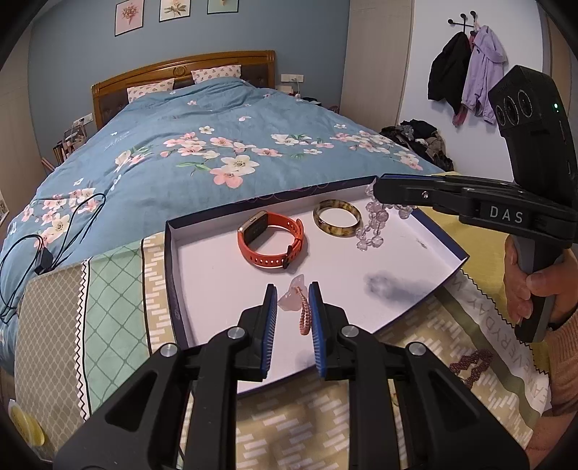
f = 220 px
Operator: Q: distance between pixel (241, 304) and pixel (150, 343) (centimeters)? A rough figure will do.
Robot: Roughly 9cm in a straight line.
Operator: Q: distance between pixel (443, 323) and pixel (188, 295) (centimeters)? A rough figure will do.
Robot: Roughly 25cm in a straight line.
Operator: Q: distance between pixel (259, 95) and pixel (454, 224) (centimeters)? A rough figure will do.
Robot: Roughly 163cm in a straight line.
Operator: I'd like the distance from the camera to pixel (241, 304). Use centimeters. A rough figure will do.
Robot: It's 18cm away.
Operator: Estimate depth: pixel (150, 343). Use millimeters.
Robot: It's 145mm away.
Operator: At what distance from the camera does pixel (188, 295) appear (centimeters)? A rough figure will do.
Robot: About 19cm.
